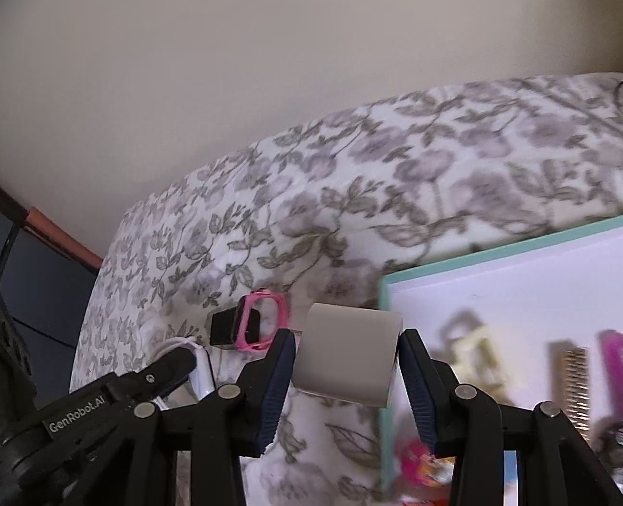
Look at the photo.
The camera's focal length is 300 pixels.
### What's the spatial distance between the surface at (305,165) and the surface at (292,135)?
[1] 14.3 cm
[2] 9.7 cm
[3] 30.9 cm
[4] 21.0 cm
2

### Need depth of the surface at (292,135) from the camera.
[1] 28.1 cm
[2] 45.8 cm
2

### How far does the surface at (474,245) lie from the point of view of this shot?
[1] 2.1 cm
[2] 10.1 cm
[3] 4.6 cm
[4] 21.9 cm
4

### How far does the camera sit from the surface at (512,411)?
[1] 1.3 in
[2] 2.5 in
2

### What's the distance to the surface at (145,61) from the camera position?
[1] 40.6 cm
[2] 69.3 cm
1

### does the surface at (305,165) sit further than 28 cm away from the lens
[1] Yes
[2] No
1

